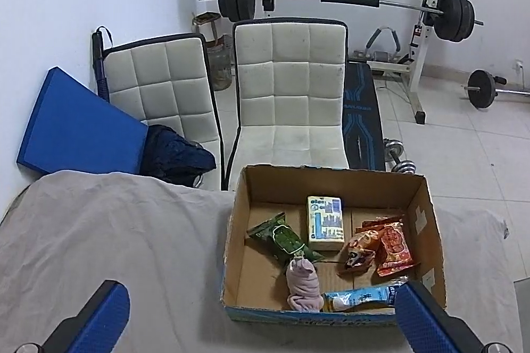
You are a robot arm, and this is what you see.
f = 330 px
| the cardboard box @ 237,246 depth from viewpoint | 54.3 cm. |
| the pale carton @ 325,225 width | 6.5 cm. |
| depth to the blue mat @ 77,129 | 83.0 cm. |
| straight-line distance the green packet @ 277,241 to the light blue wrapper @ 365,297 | 17.8 cm. |
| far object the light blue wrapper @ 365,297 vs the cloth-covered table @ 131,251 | The cloth-covered table. |
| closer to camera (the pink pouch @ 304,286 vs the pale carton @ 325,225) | The pink pouch. |
